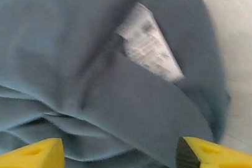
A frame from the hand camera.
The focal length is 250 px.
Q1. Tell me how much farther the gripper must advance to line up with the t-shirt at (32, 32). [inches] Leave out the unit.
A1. 4.0

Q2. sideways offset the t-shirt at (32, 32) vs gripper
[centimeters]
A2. left by 6.4

